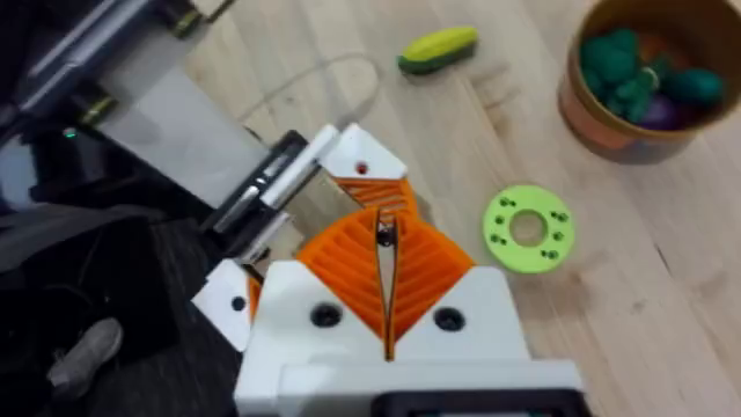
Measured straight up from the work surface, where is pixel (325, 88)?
About 0.0 cm.
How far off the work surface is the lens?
About 45.7 cm.
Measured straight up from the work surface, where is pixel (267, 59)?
About 0.0 cm.
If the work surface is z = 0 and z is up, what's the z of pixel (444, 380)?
About 38.0 cm.
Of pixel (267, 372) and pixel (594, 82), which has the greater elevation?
Pixel (267, 372).
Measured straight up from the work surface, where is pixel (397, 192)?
About 16.3 cm.
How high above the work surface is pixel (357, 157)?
About 17.3 cm.
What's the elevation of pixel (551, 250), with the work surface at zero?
About 1.6 cm.
